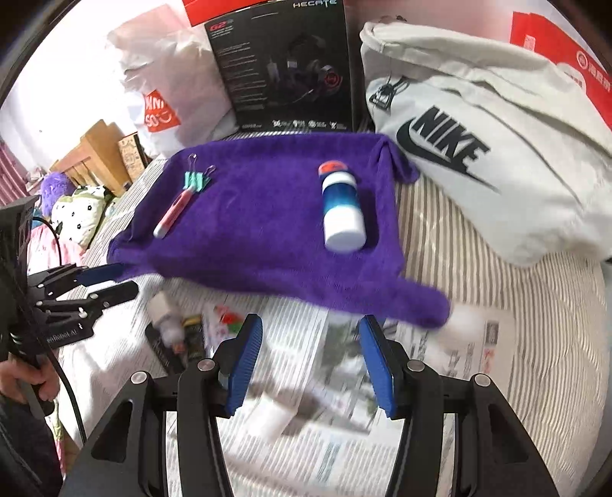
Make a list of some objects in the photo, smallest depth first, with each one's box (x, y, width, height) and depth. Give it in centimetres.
- newspaper: [218, 296, 297, 201], 13.6 cm
- white bottle: [147, 291, 38, 56], 18.5 cm
- white bottle: [322, 171, 44, 82], 18.9 cm
- purple towel: [107, 133, 343, 195], 24.5 cm
- pink pen: [153, 185, 42, 54], 25.6 cm
- teal binder clip: [183, 166, 33, 27], 29.0 cm

